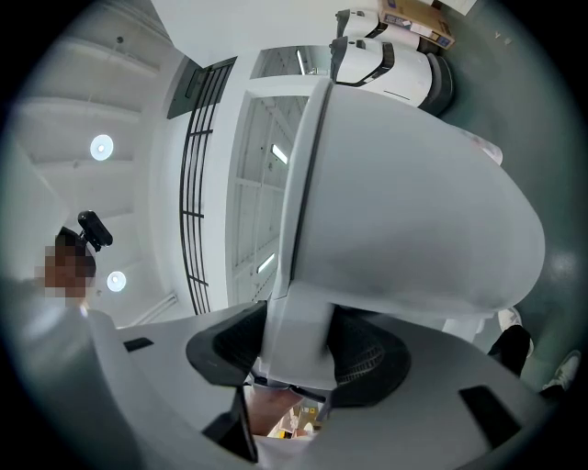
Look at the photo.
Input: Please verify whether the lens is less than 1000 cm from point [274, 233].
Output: Yes
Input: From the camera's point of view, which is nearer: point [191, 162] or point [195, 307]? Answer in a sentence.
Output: When point [191, 162] and point [195, 307] are compared by distance to the camera, the closer is point [191, 162].
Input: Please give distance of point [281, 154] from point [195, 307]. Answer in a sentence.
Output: In the real scene, point [281, 154] and point [195, 307] are separated by 463 cm, point to point.
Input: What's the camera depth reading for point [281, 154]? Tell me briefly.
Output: The camera sees point [281, 154] at a depth of 336 cm.
